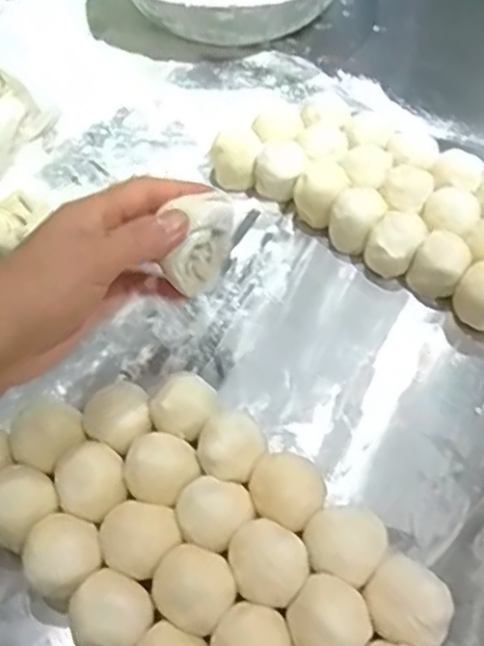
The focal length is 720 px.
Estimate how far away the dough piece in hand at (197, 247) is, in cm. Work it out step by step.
Opposite edges: (193, 194), (193, 297)
Actual size ~ 5.9 cm
Size in pixels = 297 - 194 = 103 px
Depth = focal length * actual size / size in pixels = 720 * 5.9 / 103 = 41.2 cm
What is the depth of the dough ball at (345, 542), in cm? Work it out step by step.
Opposite edges: (304, 543), (389, 543)
Actual size ~ 4.7 cm
Size in pixels = 389 - 304 = 85 px
Depth = focal length * actual size / size in pixels = 720 * 4.7 / 85 = 39.8 cm
